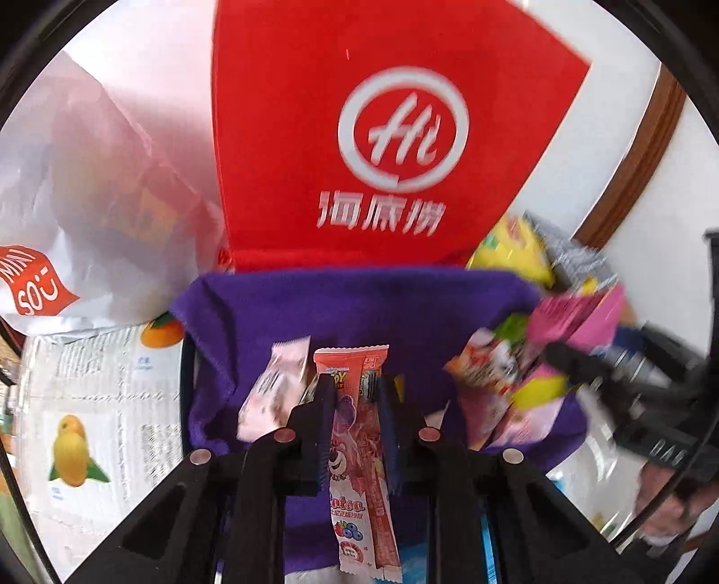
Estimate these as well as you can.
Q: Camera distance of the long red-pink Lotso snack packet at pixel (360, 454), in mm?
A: 108 mm
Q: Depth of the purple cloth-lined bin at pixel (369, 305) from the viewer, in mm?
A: 246 mm
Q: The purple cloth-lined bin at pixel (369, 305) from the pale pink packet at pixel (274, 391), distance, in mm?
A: 122 mm
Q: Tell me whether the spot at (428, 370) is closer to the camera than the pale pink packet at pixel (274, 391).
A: no
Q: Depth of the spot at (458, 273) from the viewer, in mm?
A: 256 mm
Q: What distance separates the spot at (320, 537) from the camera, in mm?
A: 134 mm
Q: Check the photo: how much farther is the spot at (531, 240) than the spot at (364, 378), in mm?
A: 206 mm
